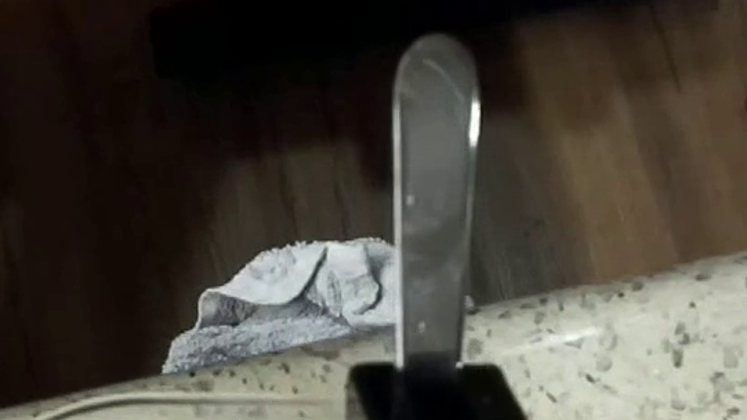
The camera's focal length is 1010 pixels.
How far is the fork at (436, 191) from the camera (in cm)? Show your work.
Physical span ≈ 5.0 cm
Edges: (436, 35), (436, 364)
Span in pixels = 364 - 35 = 329 px
Distance from the camera = focal length * physical span / span in pixels = 1010 * 5.0 / 329 = 15.3 cm
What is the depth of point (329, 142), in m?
1.14
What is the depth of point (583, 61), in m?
1.17
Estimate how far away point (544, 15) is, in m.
1.18
